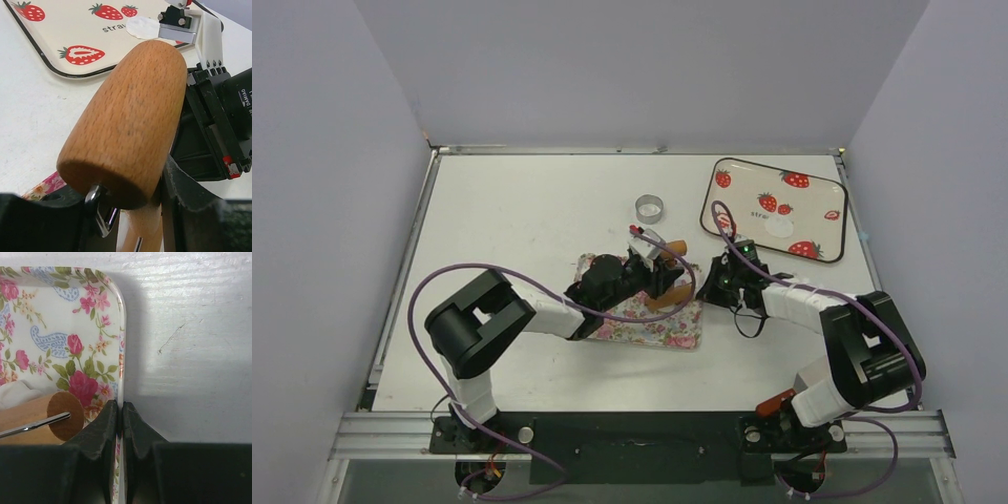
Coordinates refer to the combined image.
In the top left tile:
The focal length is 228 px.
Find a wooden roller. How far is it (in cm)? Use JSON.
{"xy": [129, 121], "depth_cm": 7.0}
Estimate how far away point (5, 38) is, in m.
0.347
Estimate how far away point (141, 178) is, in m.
0.068
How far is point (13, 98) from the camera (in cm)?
29.0
